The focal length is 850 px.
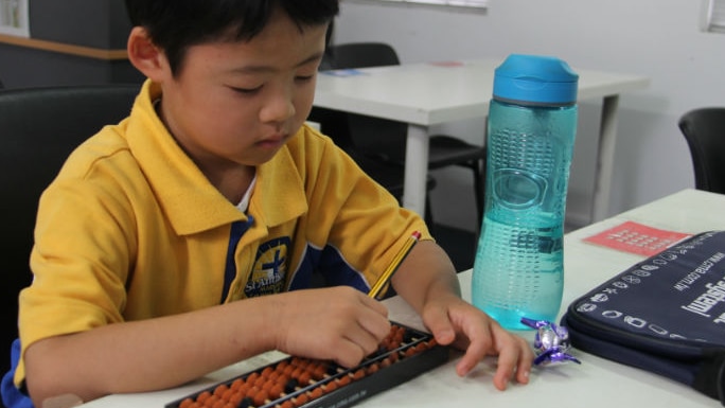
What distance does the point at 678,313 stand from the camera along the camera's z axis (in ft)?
2.63

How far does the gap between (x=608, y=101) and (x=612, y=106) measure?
0.02m

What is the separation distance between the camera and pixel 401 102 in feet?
6.63

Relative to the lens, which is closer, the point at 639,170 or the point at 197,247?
the point at 197,247

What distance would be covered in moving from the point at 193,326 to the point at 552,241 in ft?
1.15

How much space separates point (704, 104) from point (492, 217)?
2.42 meters

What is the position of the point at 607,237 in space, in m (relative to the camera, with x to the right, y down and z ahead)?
(0.33, 0.05, 1.16)

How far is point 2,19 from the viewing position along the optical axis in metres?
3.24

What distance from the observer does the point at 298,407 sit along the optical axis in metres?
0.61

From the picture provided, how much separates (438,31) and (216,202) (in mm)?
2867

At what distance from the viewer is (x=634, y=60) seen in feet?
10.1

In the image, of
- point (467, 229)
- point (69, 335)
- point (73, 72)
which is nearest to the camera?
point (69, 335)

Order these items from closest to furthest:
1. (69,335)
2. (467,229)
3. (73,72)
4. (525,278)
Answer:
1. (69,335)
2. (525,278)
3. (73,72)
4. (467,229)

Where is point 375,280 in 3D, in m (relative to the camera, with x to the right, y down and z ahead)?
(0.02, 0.09, 1.01)

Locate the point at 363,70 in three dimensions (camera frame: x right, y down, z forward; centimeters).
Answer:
(0, -42, 265)

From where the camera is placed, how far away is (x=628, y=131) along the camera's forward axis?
318 centimetres

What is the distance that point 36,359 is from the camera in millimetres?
684

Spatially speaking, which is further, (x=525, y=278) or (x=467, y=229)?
(x=467, y=229)

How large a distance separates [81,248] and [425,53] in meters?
3.01

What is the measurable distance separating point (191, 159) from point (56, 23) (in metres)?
2.46

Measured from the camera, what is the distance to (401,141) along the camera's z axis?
2874mm

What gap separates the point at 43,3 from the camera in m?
3.07

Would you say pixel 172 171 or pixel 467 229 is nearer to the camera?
pixel 172 171
